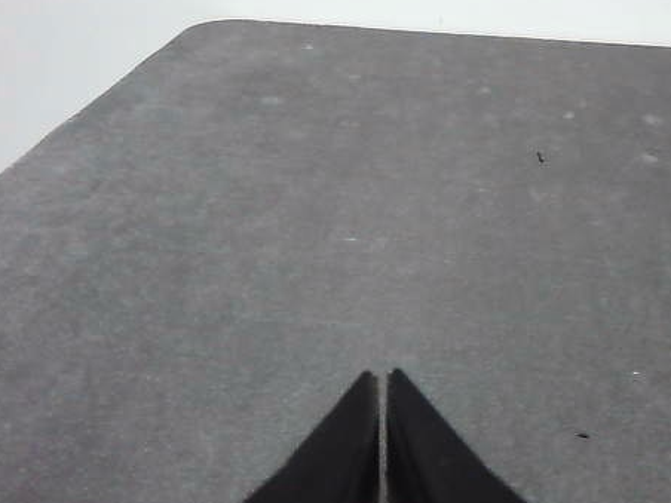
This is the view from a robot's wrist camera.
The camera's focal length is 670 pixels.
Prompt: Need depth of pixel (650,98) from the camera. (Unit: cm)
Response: Approximately 54.2 centimeters.

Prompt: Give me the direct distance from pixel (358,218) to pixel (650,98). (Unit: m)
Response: Close to 0.310 meters.

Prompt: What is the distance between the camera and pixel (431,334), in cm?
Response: Close to 30.8 centimeters.

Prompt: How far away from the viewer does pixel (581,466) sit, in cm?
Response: It's roughly 24.9 centimeters from the lens.

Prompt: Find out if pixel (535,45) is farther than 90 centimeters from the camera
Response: No

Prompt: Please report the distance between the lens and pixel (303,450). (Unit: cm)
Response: It's about 9.4 centimeters away.

